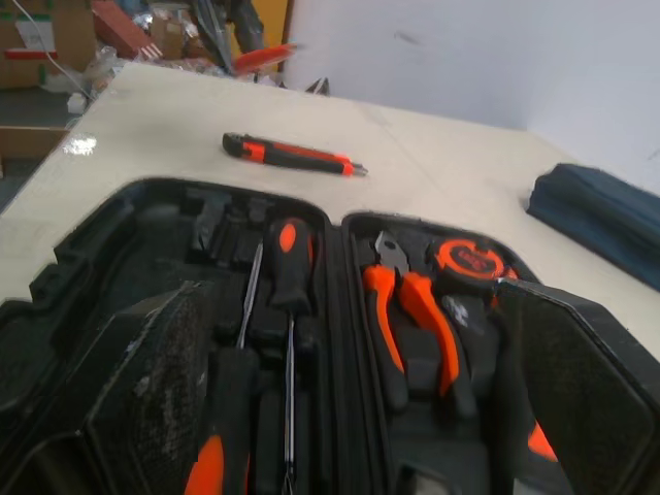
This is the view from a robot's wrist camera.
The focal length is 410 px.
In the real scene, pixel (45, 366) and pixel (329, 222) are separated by 18 centimeters, point to point.
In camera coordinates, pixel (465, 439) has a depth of 17 centimeters.
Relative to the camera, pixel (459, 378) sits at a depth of 19 centimeters.
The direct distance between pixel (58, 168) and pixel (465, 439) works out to 34 centimeters.
